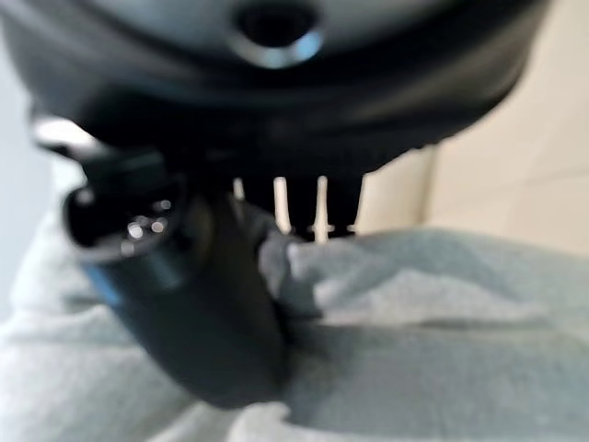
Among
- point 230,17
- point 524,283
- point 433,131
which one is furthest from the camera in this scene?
point 524,283

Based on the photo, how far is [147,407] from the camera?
90 mm

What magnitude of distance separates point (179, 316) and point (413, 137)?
0.231ft

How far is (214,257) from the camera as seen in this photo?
0.067 m

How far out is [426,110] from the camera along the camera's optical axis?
60 millimetres

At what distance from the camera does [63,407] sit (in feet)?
0.268

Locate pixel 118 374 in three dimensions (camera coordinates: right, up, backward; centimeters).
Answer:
(-5.5, -4.5, -8.6)

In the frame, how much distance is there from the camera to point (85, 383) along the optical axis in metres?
0.084

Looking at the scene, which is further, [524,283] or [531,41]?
[524,283]

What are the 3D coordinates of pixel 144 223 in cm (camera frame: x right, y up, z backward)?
(-3.4, 0.2, -6.3)

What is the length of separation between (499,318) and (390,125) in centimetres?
7.3

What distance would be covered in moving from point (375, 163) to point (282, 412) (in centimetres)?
8.6

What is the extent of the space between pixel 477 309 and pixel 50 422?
134 mm

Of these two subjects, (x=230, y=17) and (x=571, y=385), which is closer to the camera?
(x=230, y=17)

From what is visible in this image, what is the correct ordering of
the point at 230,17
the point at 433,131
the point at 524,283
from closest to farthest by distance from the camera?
1. the point at 230,17
2. the point at 433,131
3. the point at 524,283

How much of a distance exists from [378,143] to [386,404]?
0.079m

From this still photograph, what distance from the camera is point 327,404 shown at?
0.091 meters

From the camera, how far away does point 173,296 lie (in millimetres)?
64

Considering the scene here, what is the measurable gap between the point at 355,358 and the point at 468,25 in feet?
0.296

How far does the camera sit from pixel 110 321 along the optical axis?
87 millimetres

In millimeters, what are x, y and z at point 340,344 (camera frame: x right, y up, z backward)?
(16, -38, -94)

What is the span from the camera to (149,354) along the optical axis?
0.244 ft

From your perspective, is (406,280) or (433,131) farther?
(406,280)
